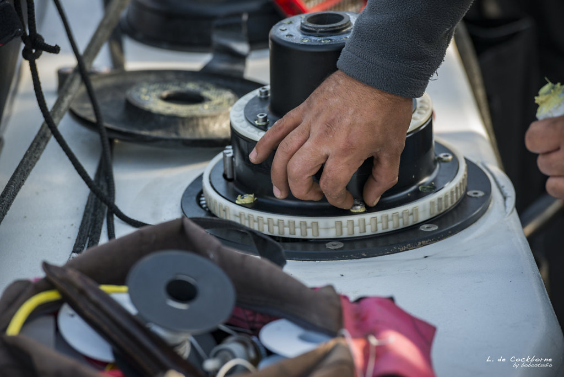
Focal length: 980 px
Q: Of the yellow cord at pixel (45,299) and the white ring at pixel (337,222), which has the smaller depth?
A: yellow cord
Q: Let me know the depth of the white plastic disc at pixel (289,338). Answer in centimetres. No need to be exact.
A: 59
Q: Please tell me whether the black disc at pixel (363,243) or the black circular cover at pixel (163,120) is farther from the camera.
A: black circular cover
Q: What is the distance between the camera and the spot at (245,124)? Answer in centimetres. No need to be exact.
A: 80
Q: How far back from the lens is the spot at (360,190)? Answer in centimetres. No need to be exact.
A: 77
